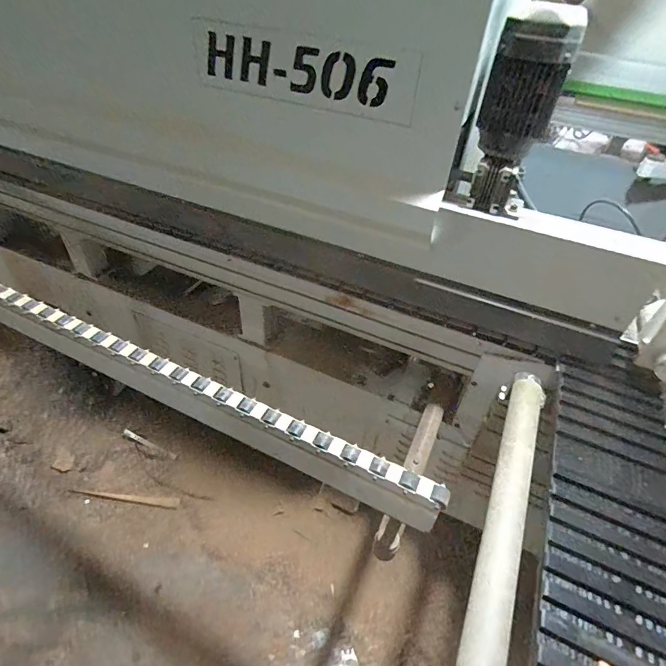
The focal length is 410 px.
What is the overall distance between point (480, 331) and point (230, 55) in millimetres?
761

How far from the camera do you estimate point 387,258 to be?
88.5cm

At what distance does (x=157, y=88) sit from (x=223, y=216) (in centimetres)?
29.8

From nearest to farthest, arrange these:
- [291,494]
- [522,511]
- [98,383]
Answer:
[522,511] < [291,494] < [98,383]

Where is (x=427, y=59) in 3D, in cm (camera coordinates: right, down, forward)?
(14.5, -42.0, 62.9)

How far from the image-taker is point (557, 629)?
48.9cm

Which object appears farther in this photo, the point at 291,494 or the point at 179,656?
the point at 291,494

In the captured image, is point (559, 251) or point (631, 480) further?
point (559, 251)

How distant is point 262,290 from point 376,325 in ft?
1.07

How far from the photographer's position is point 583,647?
47.6 cm

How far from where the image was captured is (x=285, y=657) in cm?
120.0

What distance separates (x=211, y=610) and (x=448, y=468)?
87.3 centimetres

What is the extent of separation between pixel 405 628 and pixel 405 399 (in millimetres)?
740

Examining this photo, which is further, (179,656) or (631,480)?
(179,656)

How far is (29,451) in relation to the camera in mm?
1606

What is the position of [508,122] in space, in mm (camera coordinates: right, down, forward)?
(297, -356, 692)

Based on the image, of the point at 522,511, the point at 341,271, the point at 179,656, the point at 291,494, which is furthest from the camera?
the point at 291,494

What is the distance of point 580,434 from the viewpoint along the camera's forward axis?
2.280 feet

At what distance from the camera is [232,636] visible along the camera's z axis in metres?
1.24

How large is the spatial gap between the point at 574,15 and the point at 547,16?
0.130ft

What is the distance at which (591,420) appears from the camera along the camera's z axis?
716 mm

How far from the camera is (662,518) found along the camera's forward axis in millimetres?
596

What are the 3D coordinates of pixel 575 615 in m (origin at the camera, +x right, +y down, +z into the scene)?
(0.297, 0.345, 0.500)
